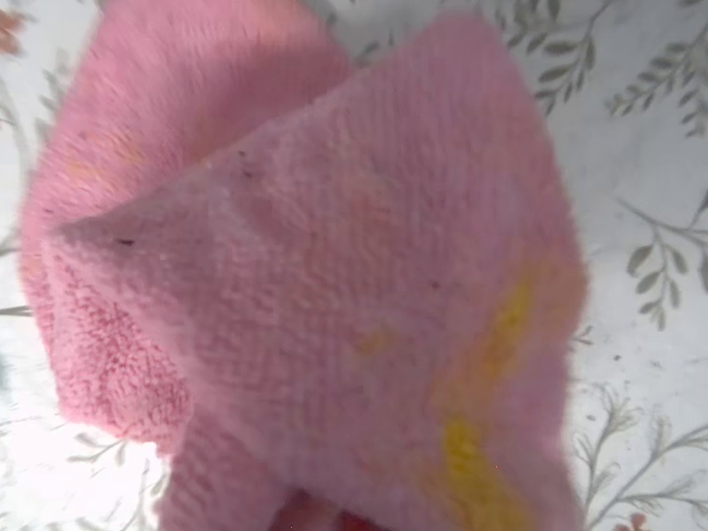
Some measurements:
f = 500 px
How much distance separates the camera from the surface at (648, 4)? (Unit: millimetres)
166 mm
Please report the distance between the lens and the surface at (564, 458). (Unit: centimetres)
17.5 cm
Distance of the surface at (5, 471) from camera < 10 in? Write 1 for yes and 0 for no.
1
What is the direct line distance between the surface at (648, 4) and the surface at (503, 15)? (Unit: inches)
1.6 in
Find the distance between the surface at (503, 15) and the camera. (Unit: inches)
6.3 in
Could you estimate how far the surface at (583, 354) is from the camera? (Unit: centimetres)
17.7 cm
